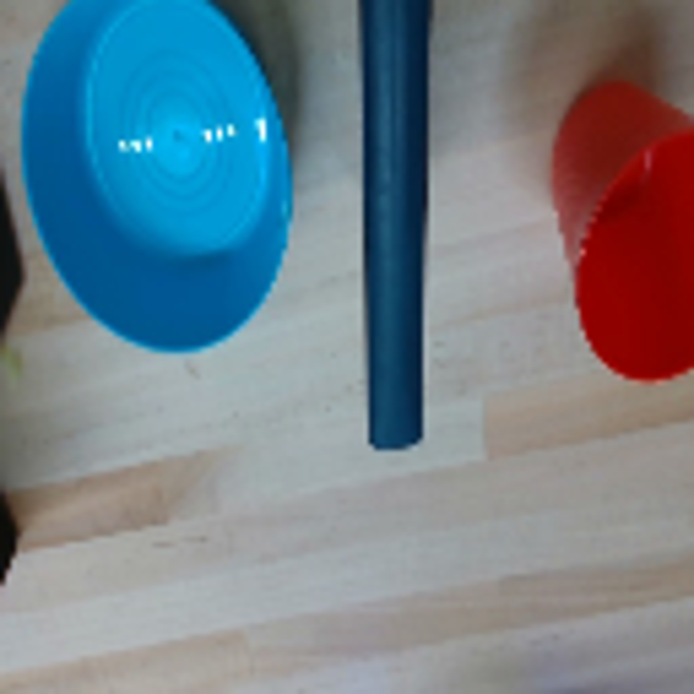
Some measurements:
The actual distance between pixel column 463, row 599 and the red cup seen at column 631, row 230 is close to 20.8 centimeters.
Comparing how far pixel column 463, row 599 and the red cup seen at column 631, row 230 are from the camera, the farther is pixel column 463, row 599.
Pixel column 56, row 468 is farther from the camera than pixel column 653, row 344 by 11.7 centimeters.
